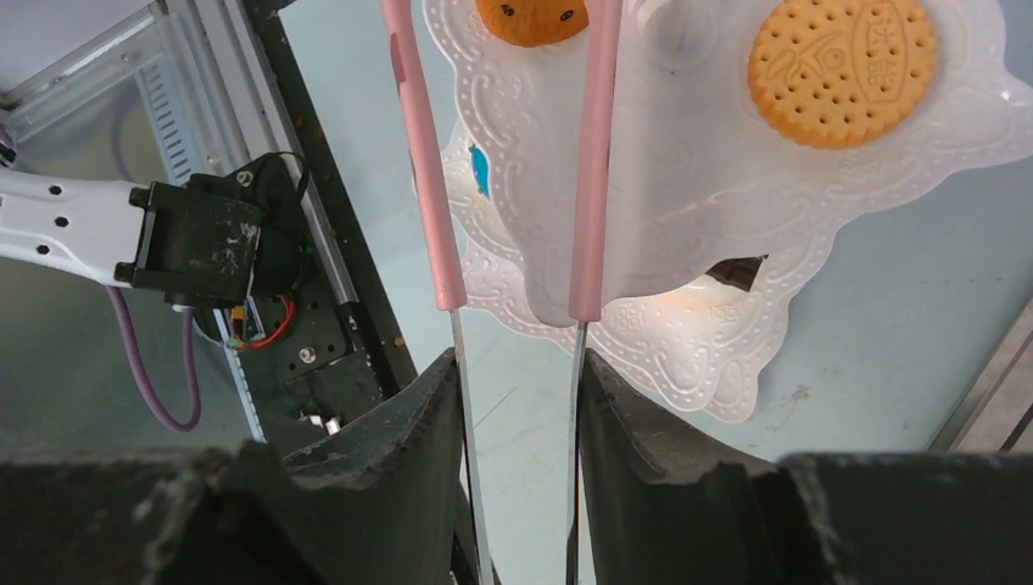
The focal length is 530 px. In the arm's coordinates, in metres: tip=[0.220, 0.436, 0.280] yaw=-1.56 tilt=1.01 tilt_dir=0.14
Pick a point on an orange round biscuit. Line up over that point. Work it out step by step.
Orange round biscuit: pixel (843, 71)
Spot straight below the gripper: (591, 354)
Gap right in the image ≈ 0.092 m
Gap up in the image ≈ 0.077 m
Image right, in the arm's axes = (cos(yaw), sin(yaw)) = (cos(-1.56), sin(-1.56)) = (0.011, -1.000)
Image up, in the arm's axes = (-sin(yaw), cos(yaw)) = (1.000, 0.011)
Move = gap right * image right + gap up * image up = 0.092 * (0.011, -1.000) + 0.077 * (1.000, 0.011) = (0.078, -0.091) m
New position = tip + move = (0.220, 0.436) + (0.078, -0.091) = (0.298, 0.345) m
Length of the move = sqrt(0.078^2 + (-0.091)^2) = 0.120 m
Lined up before moving (within 0.02 m)? 0.120 >= 0.02, so no
